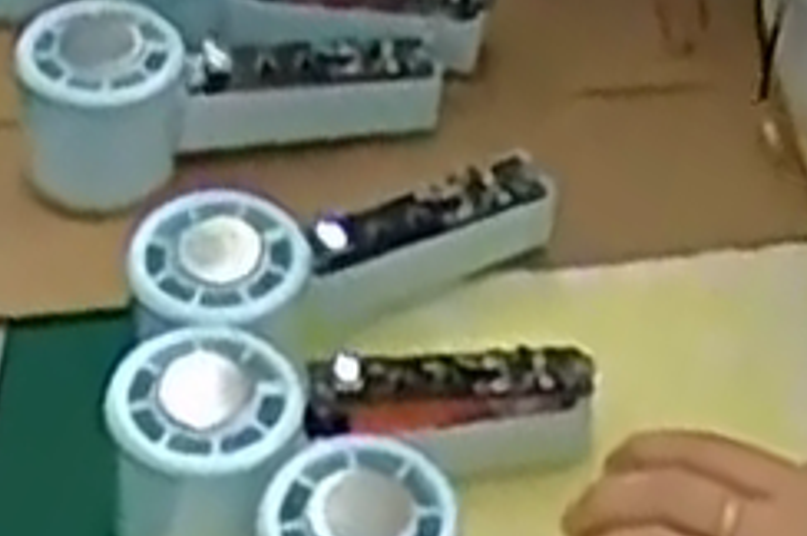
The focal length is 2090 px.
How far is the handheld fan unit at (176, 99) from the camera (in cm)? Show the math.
Edge pixels: (20, 123), (439, 64)
Actual size: about 15.7 cm
Apparent size = sqrt((439 - 20)^2 + (123 - 64)^2) = 423 px
Distance from the camera = focal length * actual size / apparent size = 2090 * 15.7 / 423 = 77.6 cm
